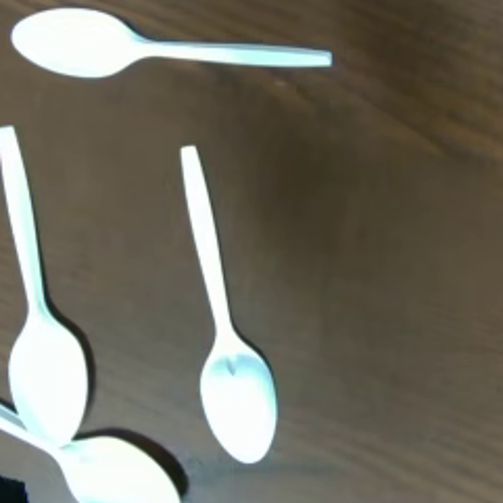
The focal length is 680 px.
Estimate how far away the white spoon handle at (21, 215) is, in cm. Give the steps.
True size ≈ 10.0 cm
Edges: (4, 127), (40, 309)
Size in the image = √((40 − 4)² + (309 − 127)²) = 186 px
Distance = focal length × true size / size in the image = 680 × 10.0 / 186 = 36.6 cm
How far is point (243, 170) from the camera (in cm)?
36.9
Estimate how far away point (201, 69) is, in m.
0.374
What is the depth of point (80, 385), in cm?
34.2
